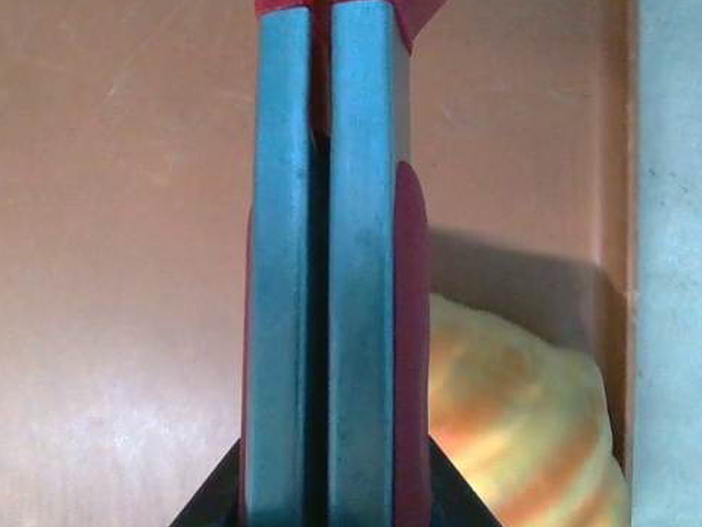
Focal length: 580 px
depth from camera for the board at (46, 211)
Tell me briefly. Somewhere near 19.0 centimetres.
What's the camera's distance to the surface at (249, 340)? Answer in a sentence. The camera is 6.7 centimetres from the surface at (249, 340).
How far back is the surface at (534, 317) relative to the surface at (308, 393), as seen by the camera? Answer in a sentence. The surface at (534, 317) is 13.3 centimetres farther back.
Along the viewing direction, how far away is the surface at (311, 240)? Tell me briefly. Close to 6.8 centimetres.
